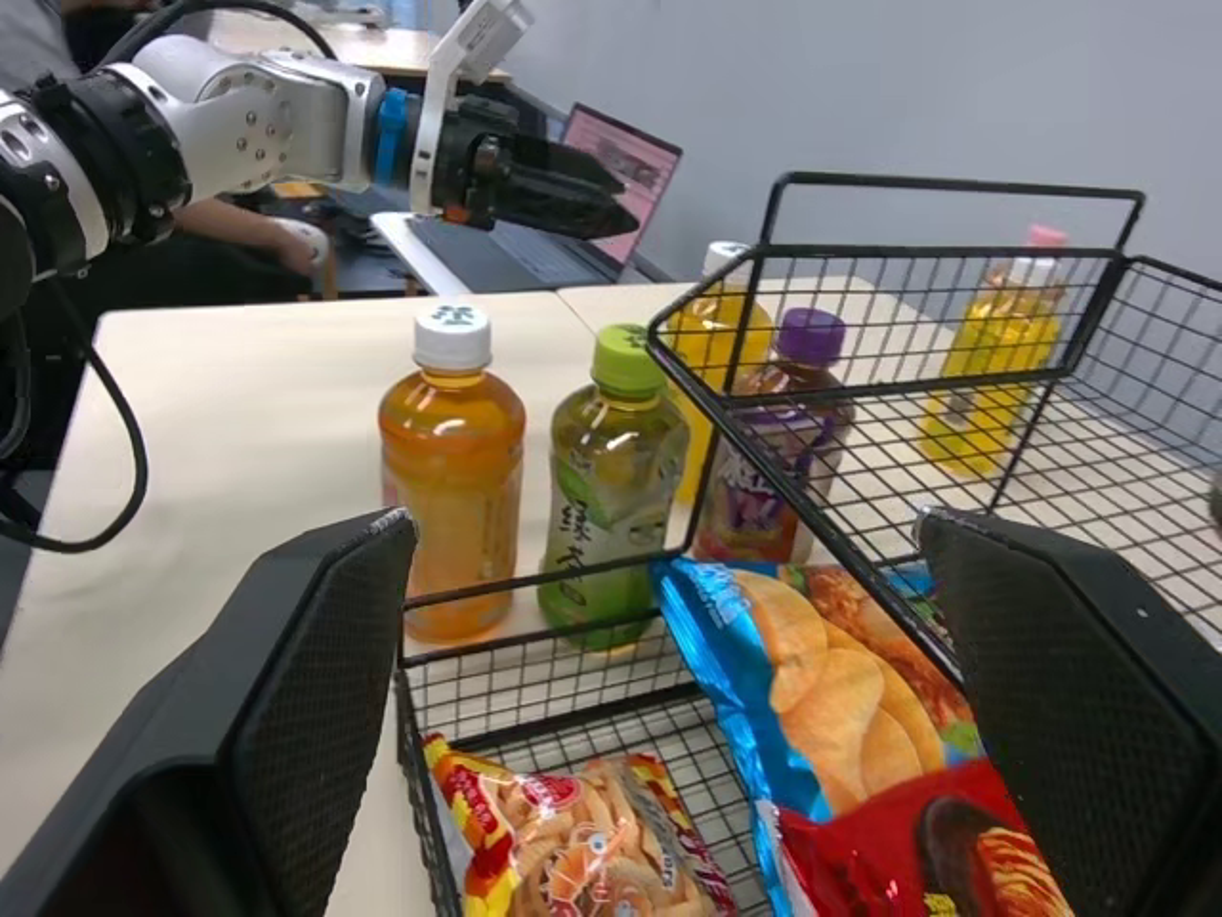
Q1. Does the lime cap located at (x=625, y=371) fail to be nearer the camera than the laptop located at (x=506, y=258)?
(a) yes (b) no
A1. (b)

Q2. Moving straight at a fixed speed, which of the green-capped bottle located at (x=617, y=430) or the laptop located at (x=506, y=258) would take the camera fewer seconds to touch?
(a) the green-capped bottle (b) the laptop
A2. (a)

Q3. To shift the view from the laptop located at (x=506, y=258) toward the purple-capped bottle located at (x=749, y=524), should the camera pan right or left?
(a) left (b) right
A3. (b)

